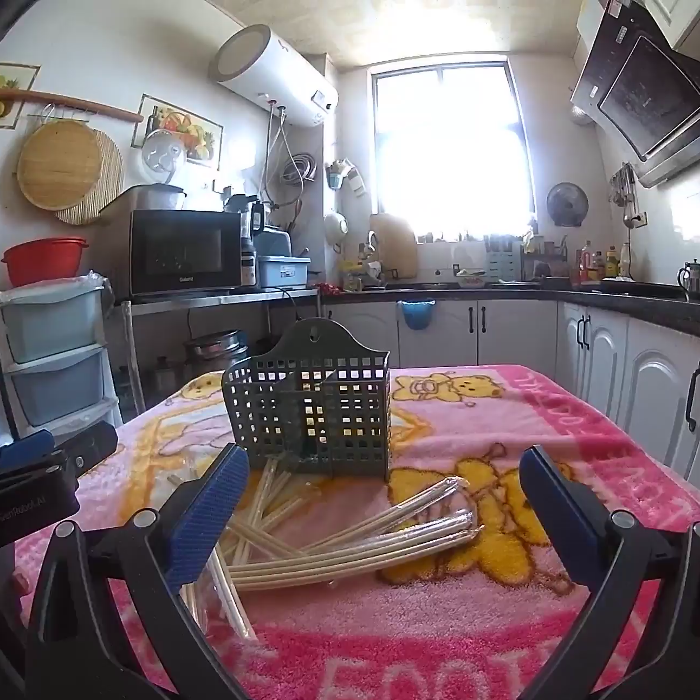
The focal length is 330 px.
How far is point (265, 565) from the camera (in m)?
0.19
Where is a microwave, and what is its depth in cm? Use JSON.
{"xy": [178, 250], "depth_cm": 83.4}
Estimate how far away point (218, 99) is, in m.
1.25
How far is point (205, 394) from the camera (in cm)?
64.5
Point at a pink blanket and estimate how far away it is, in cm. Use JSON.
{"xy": [464, 624], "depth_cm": 14.7}
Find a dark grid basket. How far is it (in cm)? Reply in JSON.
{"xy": [313, 400], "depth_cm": 31.8}
